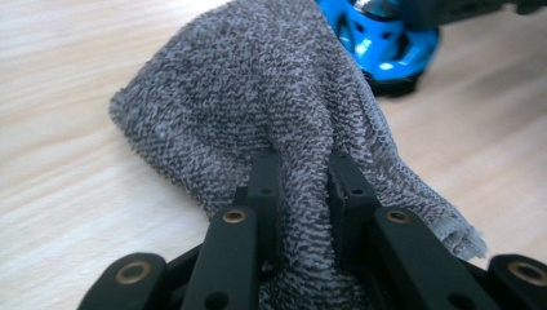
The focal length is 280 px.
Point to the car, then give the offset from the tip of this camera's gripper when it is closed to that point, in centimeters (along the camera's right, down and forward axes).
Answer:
(381, 39), offset (4.3, -6.4, 2.4)

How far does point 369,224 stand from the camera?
0.070 m

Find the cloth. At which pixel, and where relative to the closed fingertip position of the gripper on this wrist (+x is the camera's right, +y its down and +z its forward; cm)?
(271, 97), offset (-1.0, -2.6, -2.3)

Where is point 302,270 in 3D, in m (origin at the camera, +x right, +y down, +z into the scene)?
(0.008, 0.030, 0.073)

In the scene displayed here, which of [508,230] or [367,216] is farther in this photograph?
[508,230]

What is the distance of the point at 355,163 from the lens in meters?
0.086

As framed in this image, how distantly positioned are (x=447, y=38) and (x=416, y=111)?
0.066 metres

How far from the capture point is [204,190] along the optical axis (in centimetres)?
8.8

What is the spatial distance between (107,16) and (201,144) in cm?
11.0

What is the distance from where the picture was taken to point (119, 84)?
0.132 meters

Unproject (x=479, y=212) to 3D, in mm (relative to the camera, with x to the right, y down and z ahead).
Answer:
(98, 27, 132)

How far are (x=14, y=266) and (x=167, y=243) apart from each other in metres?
0.051

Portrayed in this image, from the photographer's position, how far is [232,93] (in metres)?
0.092

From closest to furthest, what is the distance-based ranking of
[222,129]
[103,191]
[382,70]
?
[222,129]
[103,191]
[382,70]

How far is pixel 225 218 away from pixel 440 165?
0.119 metres

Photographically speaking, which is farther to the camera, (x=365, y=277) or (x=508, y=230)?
(x=508, y=230)

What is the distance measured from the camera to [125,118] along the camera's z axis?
3.51 inches

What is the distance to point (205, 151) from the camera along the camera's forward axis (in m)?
0.090

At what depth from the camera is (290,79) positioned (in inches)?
3.61
